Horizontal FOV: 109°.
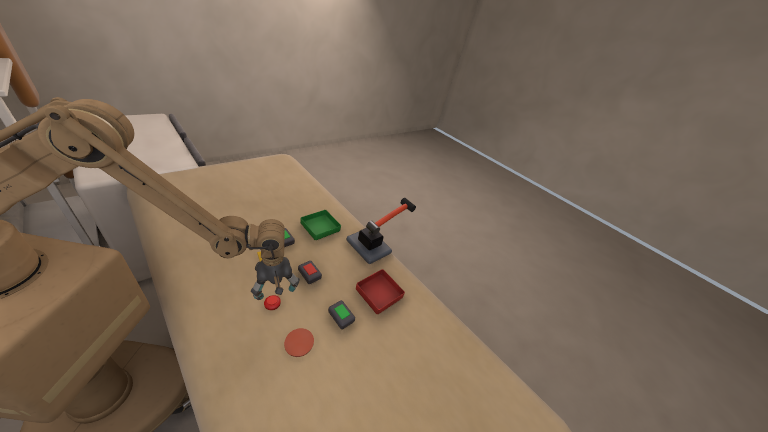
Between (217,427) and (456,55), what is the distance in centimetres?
482.4

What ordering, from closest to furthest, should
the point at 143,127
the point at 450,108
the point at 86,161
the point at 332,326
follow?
1. the point at 86,161
2. the point at 332,326
3. the point at 143,127
4. the point at 450,108

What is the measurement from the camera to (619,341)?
2.025 metres

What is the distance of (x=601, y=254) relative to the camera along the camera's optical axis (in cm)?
286.0

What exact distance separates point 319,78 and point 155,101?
148.3cm

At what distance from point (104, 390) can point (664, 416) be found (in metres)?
2.801

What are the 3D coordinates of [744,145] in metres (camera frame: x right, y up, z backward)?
(3.302, 0.646, -2.514)

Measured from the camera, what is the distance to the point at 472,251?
8.133ft

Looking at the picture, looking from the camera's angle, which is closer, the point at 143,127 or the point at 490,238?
the point at 143,127

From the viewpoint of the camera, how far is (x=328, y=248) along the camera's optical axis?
121.0 cm

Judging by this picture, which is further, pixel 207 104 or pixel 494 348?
pixel 207 104

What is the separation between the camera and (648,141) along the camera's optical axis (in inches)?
116.94

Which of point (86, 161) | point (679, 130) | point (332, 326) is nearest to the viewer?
point (86, 161)

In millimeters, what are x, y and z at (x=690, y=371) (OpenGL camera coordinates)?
(2174, -1103, -1946)

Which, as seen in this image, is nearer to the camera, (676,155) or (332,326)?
(332,326)

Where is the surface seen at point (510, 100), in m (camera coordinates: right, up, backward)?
(1.788, 1.633, -3.880)

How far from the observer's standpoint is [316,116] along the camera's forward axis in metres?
3.212

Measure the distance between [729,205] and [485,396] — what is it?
11.880ft

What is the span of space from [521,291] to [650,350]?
0.951 metres

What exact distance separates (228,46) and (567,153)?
3934 mm

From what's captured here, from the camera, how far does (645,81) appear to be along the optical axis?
2857mm

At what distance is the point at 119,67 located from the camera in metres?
1.952

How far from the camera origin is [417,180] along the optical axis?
328.7 centimetres
